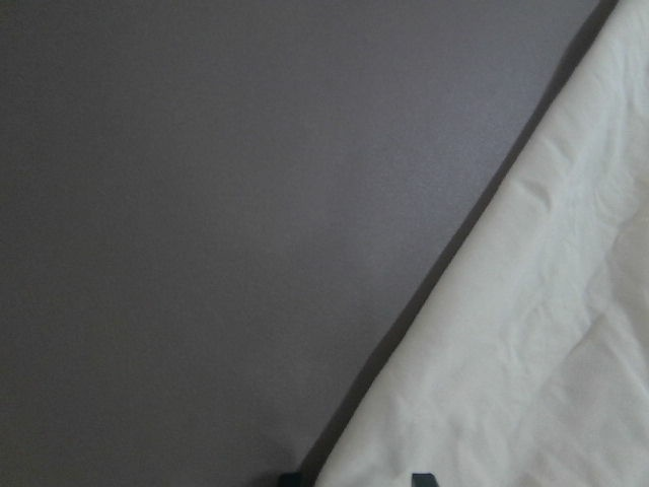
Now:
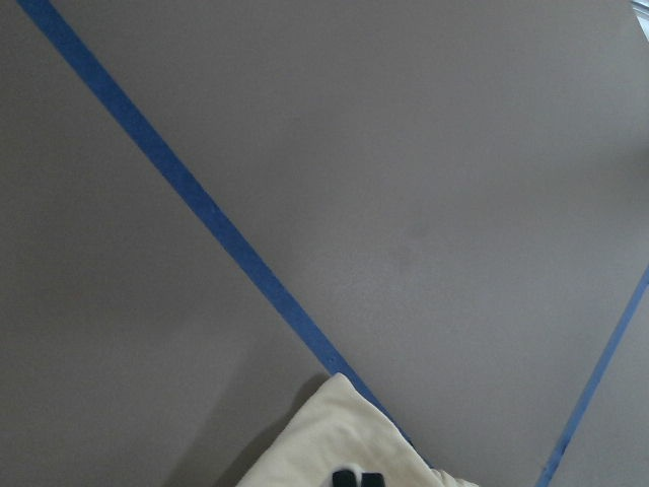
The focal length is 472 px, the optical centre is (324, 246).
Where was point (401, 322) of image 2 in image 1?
out of view
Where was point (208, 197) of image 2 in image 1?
out of view
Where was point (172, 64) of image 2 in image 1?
out of view
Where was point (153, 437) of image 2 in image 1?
out of view
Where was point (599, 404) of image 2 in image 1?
out of view
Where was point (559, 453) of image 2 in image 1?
out of view
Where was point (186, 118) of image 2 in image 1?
out of view
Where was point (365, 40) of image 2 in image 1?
out of view
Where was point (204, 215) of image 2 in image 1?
out of view
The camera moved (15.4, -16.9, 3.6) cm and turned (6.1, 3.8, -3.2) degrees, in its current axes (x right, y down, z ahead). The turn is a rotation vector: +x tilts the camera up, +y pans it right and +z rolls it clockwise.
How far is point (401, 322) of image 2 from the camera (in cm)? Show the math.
In image 1: out of view, so can't triangulate
Depth by eye ≈ 24.7 cm
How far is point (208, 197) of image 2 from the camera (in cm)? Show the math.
In image 1: out of view, so can't triangulate
Depth by eye ≈ 20.8 cm
